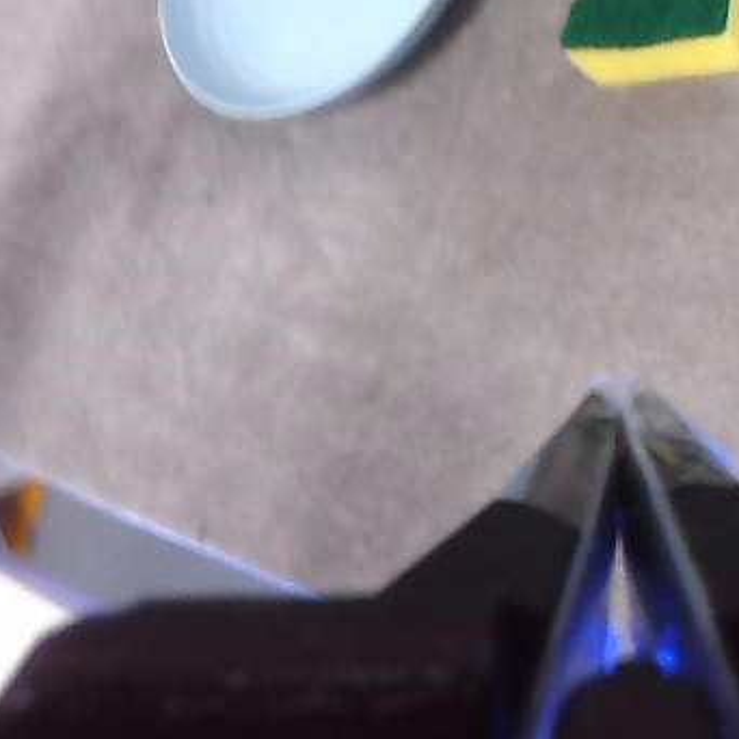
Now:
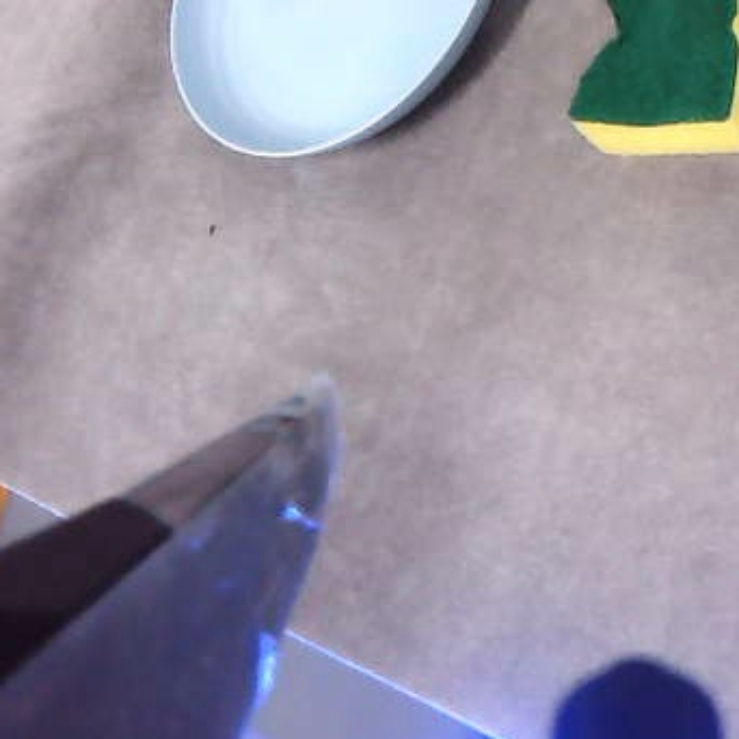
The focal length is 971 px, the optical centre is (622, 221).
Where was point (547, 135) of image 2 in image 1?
[542, 73]
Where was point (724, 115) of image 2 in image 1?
[720, 28]
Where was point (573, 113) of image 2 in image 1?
[565, 42]
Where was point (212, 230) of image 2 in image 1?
[210, 197]
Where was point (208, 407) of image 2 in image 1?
[211, 370]
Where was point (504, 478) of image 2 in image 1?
[511, 422]
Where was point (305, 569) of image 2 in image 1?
on the gripper
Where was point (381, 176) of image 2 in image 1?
[376, 129]
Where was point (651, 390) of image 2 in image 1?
[658, 321]
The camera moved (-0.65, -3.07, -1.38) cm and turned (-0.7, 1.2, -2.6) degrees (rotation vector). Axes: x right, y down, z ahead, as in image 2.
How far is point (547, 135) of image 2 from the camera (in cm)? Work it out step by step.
In image 1: (542, 73)
Lens distortion: small
Without the rotation = (542, 73) rotated by (0.7, -1.2, 2.6) degrees = (528, 57)
Parallax in y = 57 − 135 = -78 px
Pixels from centre = 57 − 221 = -164 px
Depth = (focal length × move down − pixels from centre × move ahead) ÷ parallax = (971 × (-3.07) − (-164) × (-1.38)) ÷ (-78) = (-2980.97 − 226.32) ÷ (-78) = -3207.29 ÷ (-78) = 41.1 cm
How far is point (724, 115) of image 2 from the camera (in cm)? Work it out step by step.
In image 1: (720, 28)
Lens distortion: small
Without the rotation = (720, 28) rotated by (0.7, -1.2, 2.6) degrees = (709, 20)
Parallax in y = 20 − 115 = -95 px
Pixels from centre = 20 − 221 = -201 px
Depth = (focal length × move down − pixels from centre × move ahead) ÷ parallax = (971 × (-3.07) − (-201) × (-1.38)) ÷ (-95) = (-2980.97 − 277.38) ÷ (-95) = -3258.35 ÷ (-95) = 34.3 cm
